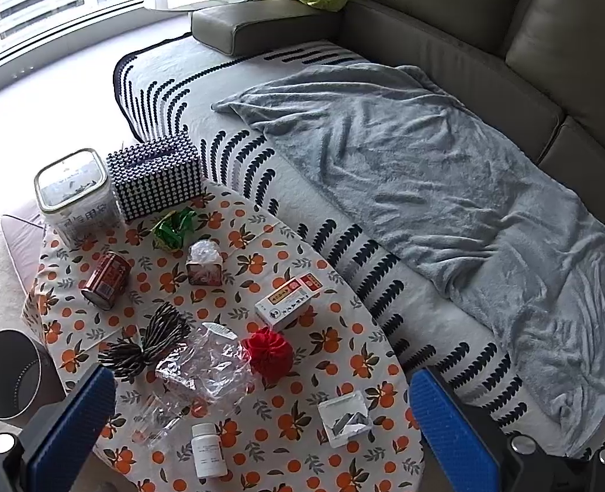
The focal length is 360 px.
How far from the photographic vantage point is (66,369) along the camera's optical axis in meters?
0.502

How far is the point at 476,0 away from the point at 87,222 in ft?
4.527

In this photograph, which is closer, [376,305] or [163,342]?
[163,342]

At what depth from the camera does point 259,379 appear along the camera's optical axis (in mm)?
558

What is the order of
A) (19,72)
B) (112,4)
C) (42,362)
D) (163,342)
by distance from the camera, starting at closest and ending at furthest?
1. (163,342)
2. (42,362)
3. (19,72)
4. (112,4)

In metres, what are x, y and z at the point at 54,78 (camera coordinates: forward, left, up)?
(1.836, 1.641, 1.191)

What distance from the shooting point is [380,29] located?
1173mm

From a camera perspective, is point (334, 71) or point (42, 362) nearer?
point (42, 362)

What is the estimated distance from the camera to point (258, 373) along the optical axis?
0.565 metres

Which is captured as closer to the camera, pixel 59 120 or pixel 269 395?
pixel 269 395

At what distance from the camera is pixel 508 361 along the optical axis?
0.608 m

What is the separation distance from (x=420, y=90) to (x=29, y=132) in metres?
1.923

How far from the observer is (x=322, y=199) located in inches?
30.54

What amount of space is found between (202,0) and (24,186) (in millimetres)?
1177

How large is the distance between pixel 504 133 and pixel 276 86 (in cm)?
78.1

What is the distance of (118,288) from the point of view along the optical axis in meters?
0.578

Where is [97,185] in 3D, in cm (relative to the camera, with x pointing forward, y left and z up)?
(57.3, 36.7, 11.6)

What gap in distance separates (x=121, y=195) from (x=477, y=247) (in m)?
0.767

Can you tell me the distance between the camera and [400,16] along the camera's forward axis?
1135mm

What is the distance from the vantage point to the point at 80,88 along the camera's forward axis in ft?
5.820

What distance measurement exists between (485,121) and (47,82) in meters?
2.543

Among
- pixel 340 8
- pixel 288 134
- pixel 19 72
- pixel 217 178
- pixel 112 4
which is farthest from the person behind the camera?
pixel 112 4

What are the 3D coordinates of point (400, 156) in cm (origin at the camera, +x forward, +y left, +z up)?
(85.8, -24.7, 22.3)
